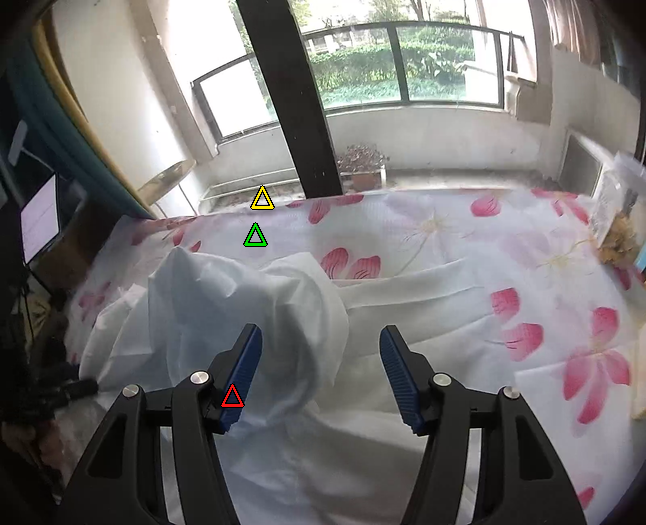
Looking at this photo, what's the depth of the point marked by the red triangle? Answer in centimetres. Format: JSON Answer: {"result_cm": 7.3}
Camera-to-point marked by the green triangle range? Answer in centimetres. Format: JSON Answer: {"result_cm": 30.0}
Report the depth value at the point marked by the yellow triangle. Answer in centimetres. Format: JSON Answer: {"result_cm": 182.9}
